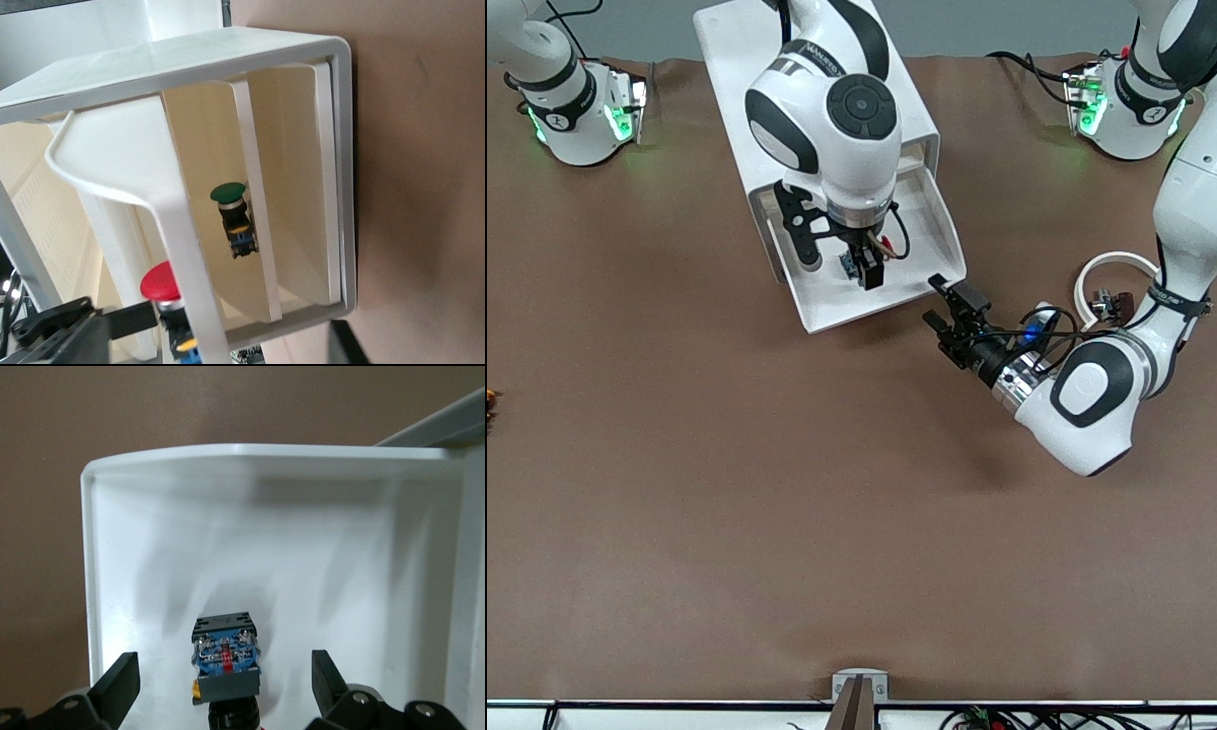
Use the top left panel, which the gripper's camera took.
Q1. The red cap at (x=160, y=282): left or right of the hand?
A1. Left.

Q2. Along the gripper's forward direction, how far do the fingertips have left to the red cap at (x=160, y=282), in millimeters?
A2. About 79mm.

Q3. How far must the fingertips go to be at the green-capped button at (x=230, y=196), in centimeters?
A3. About 25.0cm.

